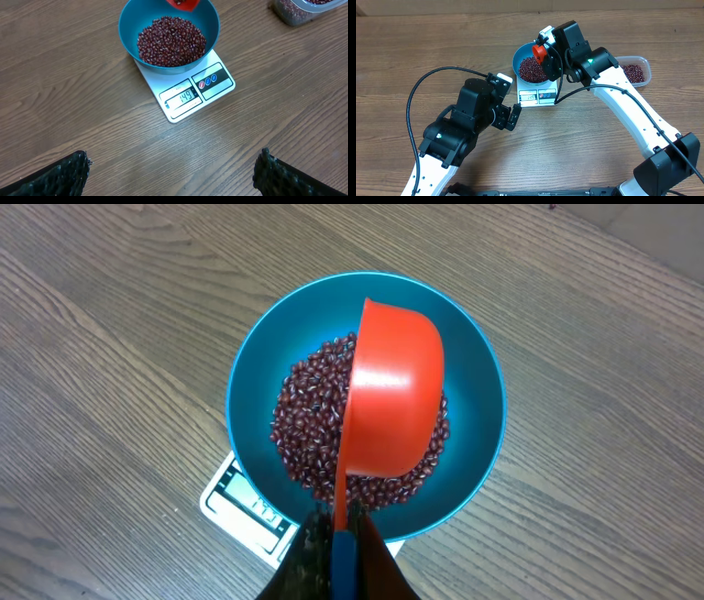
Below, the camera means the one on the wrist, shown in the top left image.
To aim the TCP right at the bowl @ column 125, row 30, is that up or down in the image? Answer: Up
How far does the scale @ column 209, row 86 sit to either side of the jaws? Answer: Right: 6.9cm
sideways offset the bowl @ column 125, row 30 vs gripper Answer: Left: 8.6cm
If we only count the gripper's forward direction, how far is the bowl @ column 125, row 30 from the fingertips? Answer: 25.2cm
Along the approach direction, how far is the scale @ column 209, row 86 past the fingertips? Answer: 25.2cm
